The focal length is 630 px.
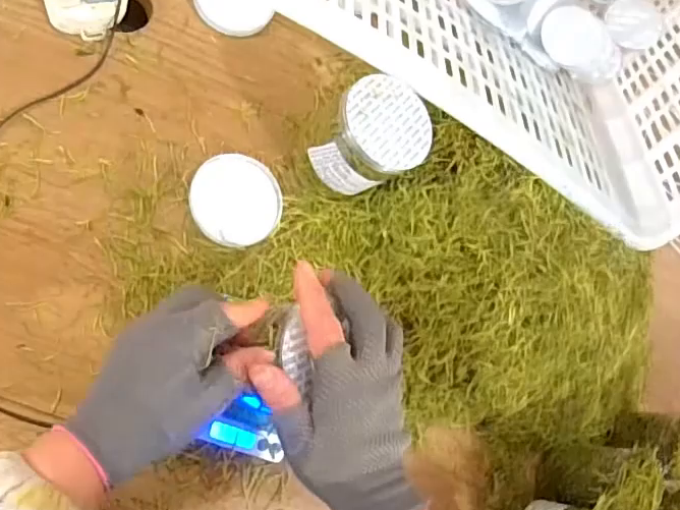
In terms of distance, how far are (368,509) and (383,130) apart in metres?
0.297

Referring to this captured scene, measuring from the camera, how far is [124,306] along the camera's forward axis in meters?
0.504

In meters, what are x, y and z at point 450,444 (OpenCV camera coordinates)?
(0.126, 0.198, 0.650)

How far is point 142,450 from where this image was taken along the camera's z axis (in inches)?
12.50

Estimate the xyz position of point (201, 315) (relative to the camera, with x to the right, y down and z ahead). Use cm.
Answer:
(-8.0, 3.5, 35.5)

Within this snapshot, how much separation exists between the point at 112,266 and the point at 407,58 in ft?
1.052

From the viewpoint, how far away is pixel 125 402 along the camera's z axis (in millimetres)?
324

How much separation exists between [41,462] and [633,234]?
626 millimetres

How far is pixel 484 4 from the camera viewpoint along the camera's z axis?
726 mm

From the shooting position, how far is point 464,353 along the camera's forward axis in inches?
24.66

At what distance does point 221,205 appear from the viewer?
0.557m

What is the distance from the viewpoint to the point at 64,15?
495 millimetres

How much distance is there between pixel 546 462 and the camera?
28.44 inches

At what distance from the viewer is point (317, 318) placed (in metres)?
0.403

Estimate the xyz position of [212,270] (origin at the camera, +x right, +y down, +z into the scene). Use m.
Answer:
(-0.112, 0.013, 0.544)

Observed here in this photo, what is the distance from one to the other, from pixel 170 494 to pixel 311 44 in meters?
0.471
